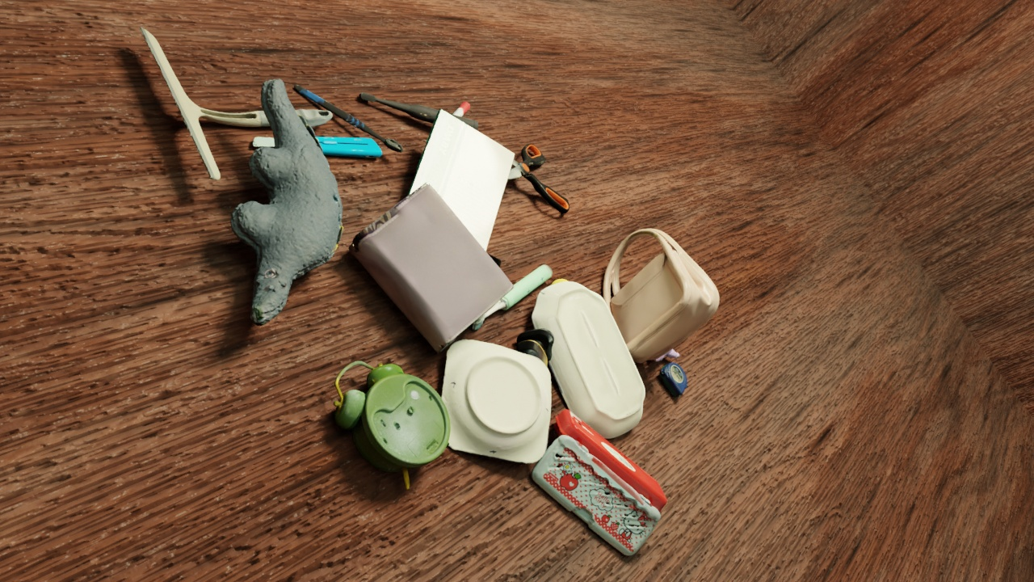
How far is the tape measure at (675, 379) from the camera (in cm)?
133.7
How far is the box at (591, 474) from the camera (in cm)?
107.8
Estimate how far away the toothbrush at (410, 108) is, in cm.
126.1
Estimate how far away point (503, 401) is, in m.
0.999
